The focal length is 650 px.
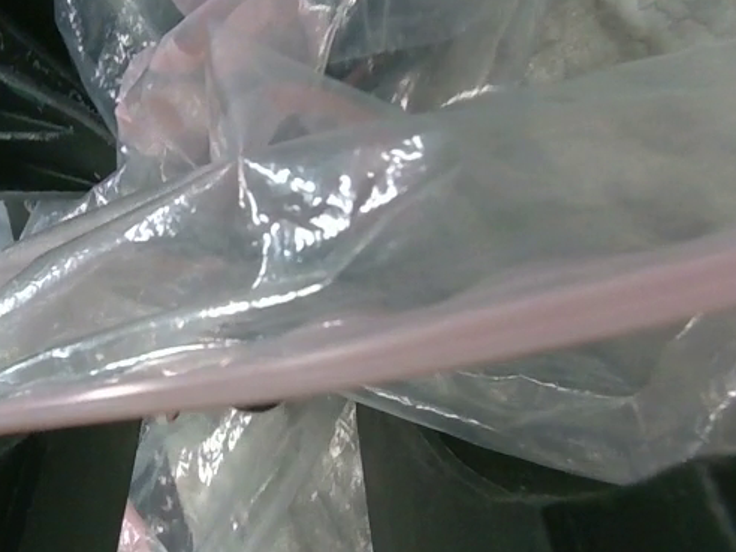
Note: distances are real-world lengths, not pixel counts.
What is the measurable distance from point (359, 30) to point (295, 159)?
2.7cm

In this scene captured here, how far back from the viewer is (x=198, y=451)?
232 millimetres

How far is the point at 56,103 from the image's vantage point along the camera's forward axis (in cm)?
14.4

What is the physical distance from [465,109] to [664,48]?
3.1 centimetres

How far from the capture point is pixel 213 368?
100 millimetres

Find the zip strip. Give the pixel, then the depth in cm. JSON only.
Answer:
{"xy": [465, 338], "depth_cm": 10.1}

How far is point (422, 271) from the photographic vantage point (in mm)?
109

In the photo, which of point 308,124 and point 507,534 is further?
point 308,124

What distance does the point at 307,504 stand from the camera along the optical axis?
0.633 feet

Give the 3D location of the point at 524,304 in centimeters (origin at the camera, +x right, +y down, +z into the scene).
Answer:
(2.3, 0.4, 10.2)

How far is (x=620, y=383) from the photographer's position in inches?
4.66

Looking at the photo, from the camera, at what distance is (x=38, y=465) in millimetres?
75

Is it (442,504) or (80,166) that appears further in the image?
(80,166)

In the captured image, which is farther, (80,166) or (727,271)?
(80,166)

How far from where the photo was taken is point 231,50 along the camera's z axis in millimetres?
113

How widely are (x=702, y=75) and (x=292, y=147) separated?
6.3 centimetres

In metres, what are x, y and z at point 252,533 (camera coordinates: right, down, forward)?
(-0.039, 0.086, 0.215)

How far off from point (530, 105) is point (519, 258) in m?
0.027
